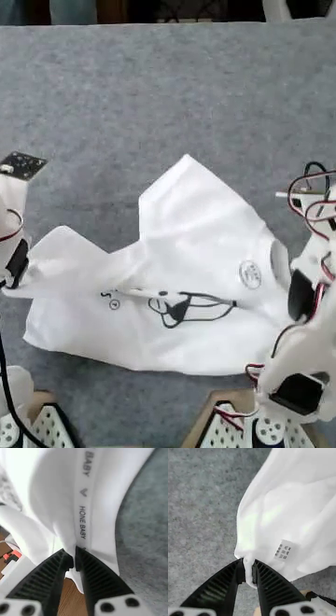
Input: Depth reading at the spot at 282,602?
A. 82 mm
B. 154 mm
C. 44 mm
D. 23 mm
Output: A
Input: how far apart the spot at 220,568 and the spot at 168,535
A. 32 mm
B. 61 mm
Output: B
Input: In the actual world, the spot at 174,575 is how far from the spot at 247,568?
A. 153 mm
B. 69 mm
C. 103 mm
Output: C
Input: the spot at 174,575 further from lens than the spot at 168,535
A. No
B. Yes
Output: B
